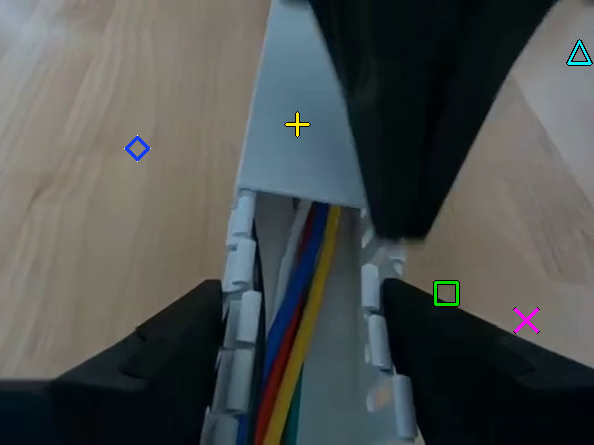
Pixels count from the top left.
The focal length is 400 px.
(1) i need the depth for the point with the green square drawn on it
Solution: 16.0 centimetres
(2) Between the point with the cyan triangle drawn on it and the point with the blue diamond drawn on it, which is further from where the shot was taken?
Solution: the point with the cyan triangle drawn on it
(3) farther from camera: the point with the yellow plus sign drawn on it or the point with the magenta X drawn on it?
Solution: the point with the magenta X drawn on it
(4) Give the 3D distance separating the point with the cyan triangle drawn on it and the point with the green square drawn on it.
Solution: 27.4 centimetres
